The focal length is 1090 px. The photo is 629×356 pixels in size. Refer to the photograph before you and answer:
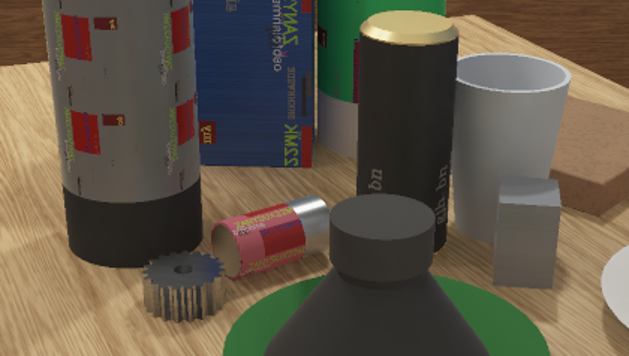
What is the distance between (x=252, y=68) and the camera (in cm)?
71.3

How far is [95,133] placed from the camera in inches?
22.86

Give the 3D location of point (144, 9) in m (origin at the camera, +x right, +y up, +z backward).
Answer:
(-0.084, 0.084, -0.557)

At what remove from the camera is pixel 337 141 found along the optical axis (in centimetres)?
76.1

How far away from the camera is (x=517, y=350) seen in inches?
19.96

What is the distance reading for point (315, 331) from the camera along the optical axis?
309 mm

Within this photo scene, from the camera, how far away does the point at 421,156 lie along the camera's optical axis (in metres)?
0.59

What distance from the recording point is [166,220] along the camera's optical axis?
60.7 cm

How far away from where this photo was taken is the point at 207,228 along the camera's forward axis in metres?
0.66

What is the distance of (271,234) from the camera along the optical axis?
1.941 feet
